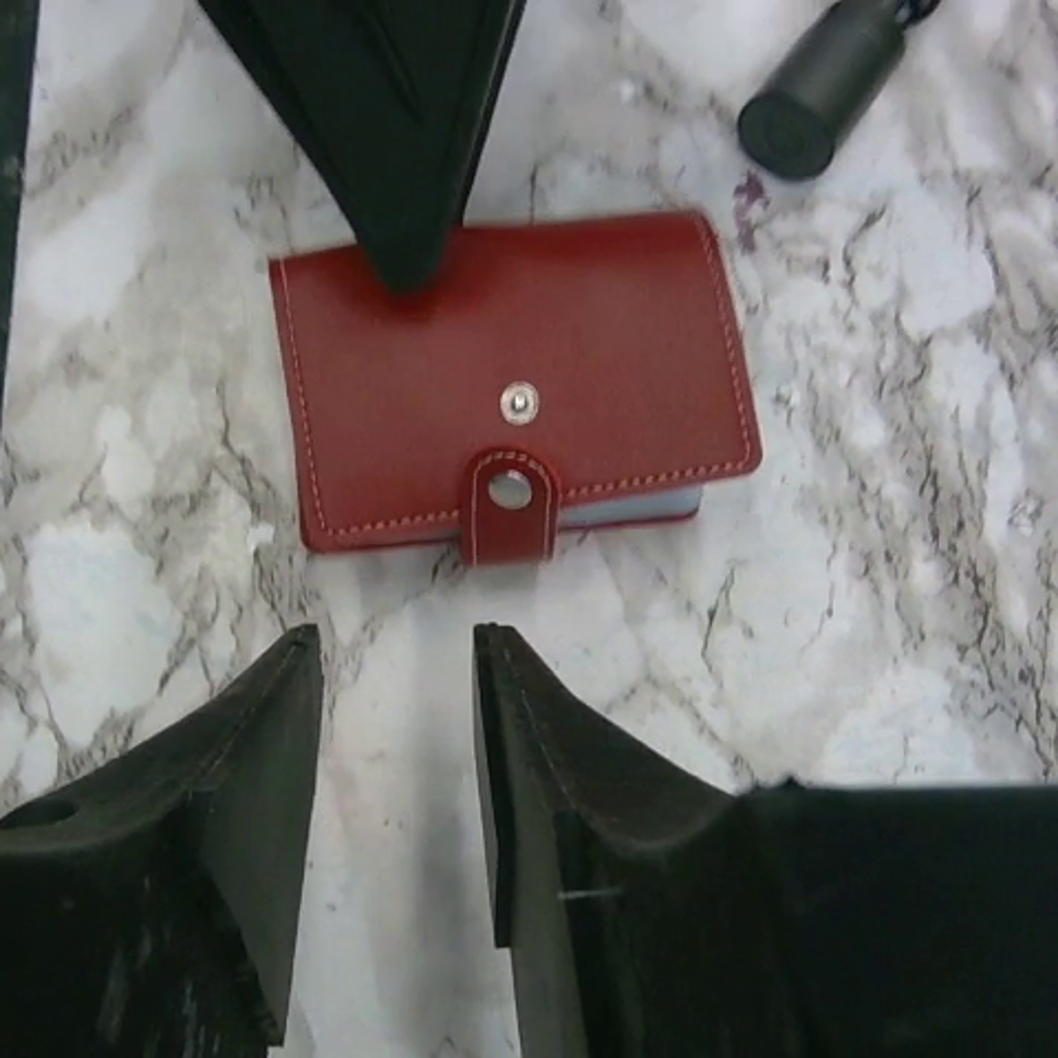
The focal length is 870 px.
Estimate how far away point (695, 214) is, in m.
0.202
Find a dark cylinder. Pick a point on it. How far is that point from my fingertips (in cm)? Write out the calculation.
Where the fingertips would meet: pixel (400, 648), depth ~ 14.9 cm
Dark cylinder: pixel (836, 67), depth ~ 22.1 cm
Ahead = object depth - fingertip depth = 22.1 - 14.9 = 7.2 cm
Right of the fingertips ~ 11.0 cm
Down from the fingertips ~ -14.1 cm
Straight-line distance = sqrt(ahead**2 + right**2 + down**2) = sqrt(7.2**2 + 11.0**2 + (-14.1)**2) = 19.3 cm
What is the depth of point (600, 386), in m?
0.196
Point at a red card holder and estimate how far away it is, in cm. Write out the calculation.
Pixel: (556, 391)
Edges: (294, 419), (743, 364)
Apparent size = sqrt((743 - 294)**2 + (419 - 364)**2) = 452 px
Real size ~ 10.3 cm
Distance = focal length * real size / apparent size = 870 * 10.3 / 452 = 19.8 cm
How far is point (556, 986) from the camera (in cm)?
6.1
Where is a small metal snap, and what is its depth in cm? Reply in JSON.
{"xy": [508, 490], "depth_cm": 18.8}
